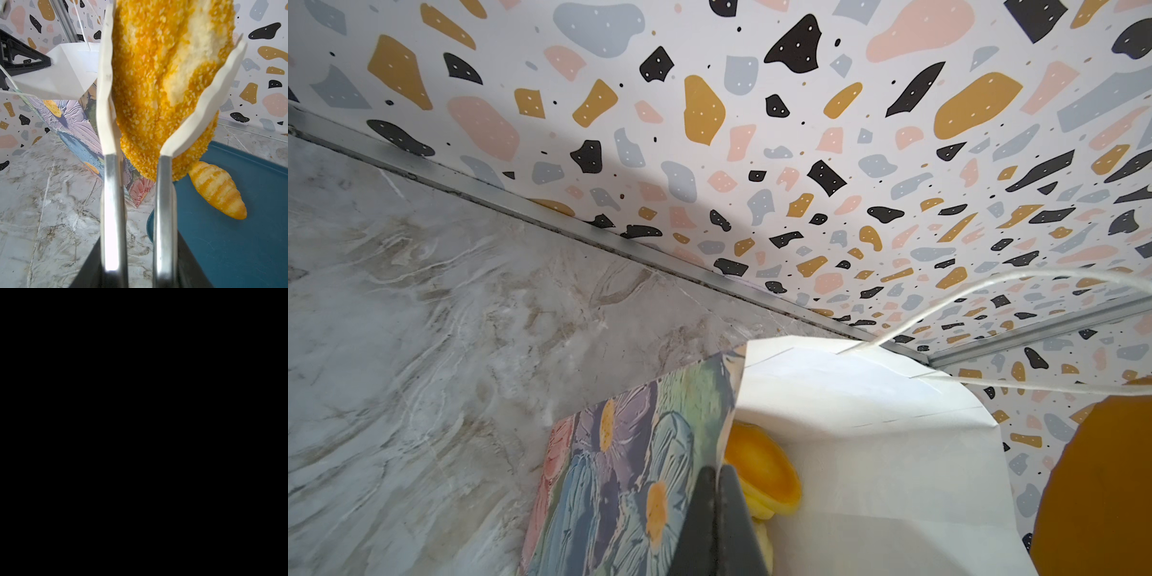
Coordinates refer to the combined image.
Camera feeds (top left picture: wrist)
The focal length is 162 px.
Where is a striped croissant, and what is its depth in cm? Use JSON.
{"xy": [217, 190], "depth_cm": 29.9}
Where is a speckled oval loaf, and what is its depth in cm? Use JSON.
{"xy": [163, 74], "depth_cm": 9.3}
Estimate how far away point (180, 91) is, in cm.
9.2
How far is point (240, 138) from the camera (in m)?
0.416
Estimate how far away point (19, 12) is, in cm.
51.5
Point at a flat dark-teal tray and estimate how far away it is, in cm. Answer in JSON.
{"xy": [287, 224], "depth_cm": 27.6}
